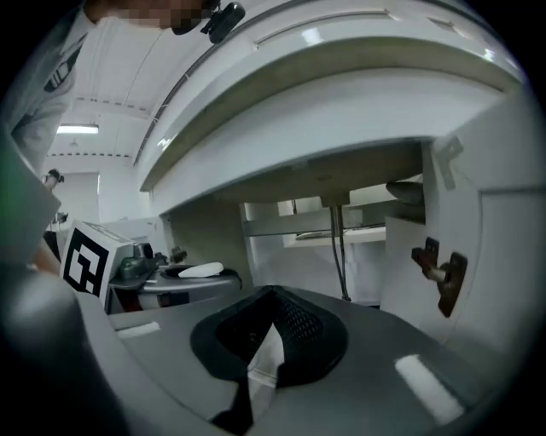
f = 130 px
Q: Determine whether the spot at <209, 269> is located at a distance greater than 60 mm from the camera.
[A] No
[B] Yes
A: B
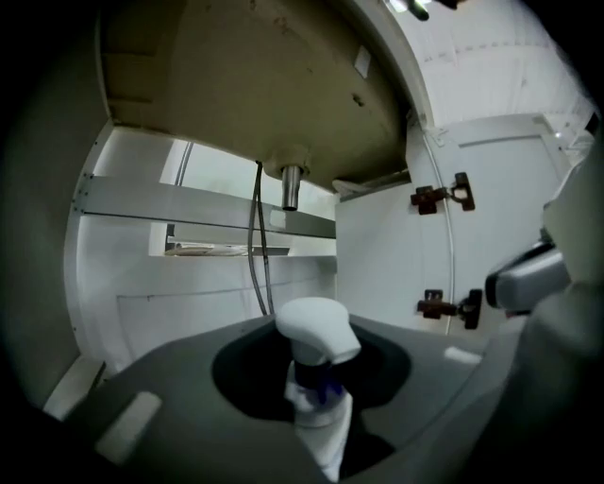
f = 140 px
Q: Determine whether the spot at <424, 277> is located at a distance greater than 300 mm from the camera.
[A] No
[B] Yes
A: A
